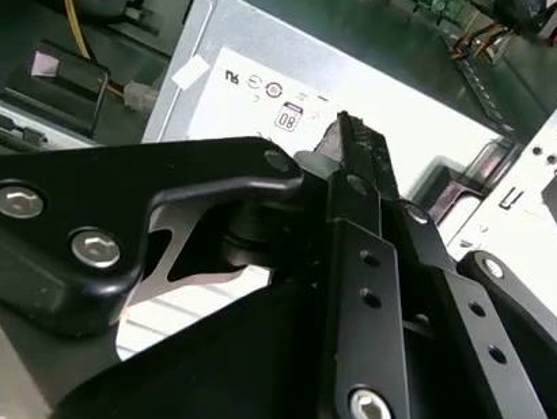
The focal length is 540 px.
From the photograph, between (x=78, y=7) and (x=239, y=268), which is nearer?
(x=239, y=268)

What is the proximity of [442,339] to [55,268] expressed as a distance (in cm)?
6.2

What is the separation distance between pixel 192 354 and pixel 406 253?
0.182 feet

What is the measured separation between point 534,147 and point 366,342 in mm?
158

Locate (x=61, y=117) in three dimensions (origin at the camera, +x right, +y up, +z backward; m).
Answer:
(-0.089, 0.038, -0.226)

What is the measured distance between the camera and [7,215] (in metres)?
0.08

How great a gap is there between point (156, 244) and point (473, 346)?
0.06m

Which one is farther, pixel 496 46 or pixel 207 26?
pixel 496 46

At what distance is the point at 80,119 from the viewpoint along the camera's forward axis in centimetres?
22.9

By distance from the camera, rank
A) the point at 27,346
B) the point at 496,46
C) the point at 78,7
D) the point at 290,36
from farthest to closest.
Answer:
the point at 78,7 → the point at 496,46 → the point at 290,36 → the point at 27,346

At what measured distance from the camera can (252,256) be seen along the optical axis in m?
0.12

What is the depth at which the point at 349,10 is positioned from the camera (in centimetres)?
26.8

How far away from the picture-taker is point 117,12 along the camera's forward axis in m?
0.35

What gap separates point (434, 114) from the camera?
212mm

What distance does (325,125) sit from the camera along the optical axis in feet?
0.72

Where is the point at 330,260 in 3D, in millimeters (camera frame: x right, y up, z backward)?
(9, -9, -93)

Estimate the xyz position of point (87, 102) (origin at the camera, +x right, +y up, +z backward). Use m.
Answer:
(-0.079, 0.044, -0.226)

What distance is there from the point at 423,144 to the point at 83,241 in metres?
0.17

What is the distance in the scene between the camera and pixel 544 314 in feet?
0.35

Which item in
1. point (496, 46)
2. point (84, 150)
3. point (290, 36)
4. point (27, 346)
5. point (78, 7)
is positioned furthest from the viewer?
point (78, 7)

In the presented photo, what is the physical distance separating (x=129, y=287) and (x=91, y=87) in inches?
6.61

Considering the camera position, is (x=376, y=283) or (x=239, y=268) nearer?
(x=376, y=283)

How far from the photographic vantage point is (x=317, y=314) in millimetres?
85
